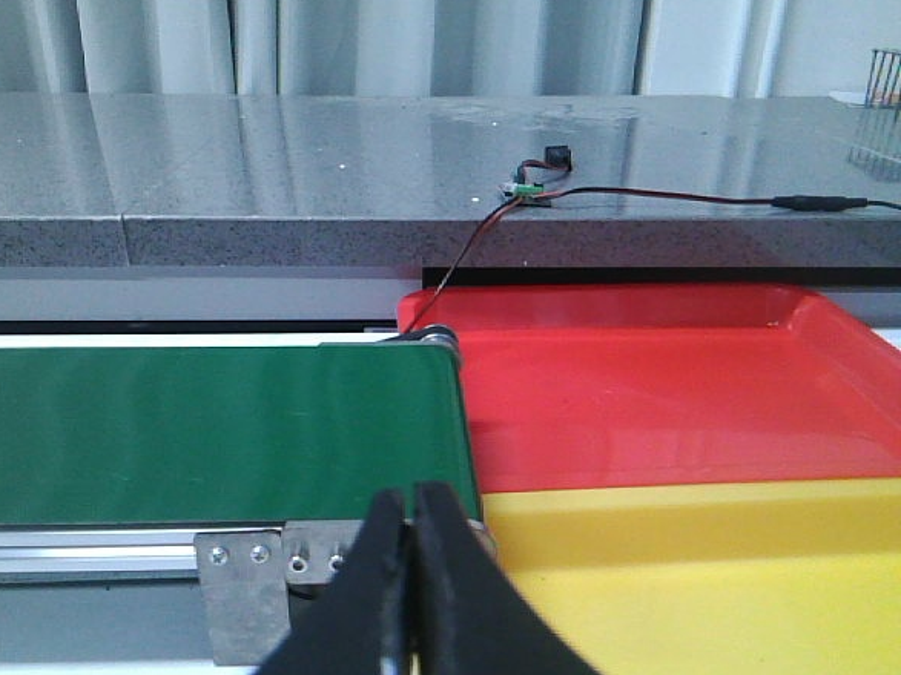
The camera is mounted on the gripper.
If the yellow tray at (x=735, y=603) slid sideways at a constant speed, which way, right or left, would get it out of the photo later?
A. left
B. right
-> A.
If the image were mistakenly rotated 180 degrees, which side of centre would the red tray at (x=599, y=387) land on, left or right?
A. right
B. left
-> B.
